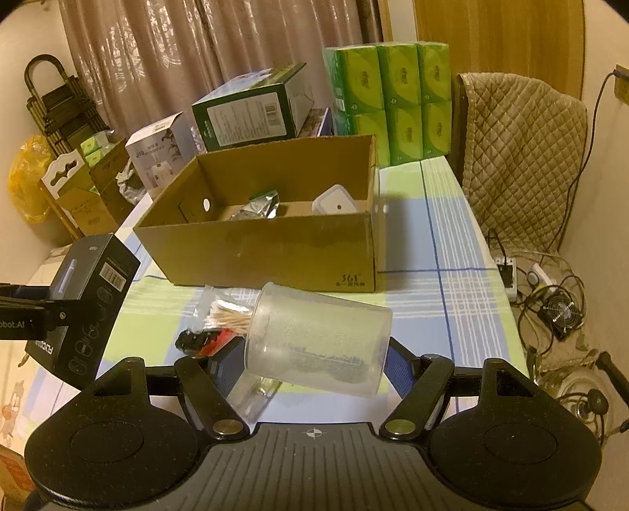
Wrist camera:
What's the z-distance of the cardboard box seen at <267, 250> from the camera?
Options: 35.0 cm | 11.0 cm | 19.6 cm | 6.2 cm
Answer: 35.0 cm
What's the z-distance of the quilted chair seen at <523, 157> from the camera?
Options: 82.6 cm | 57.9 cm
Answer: 57.9 cm
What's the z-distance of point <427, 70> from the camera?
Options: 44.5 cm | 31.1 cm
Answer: 44.5 cm
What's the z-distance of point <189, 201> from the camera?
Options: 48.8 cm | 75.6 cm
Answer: 48.8 cm
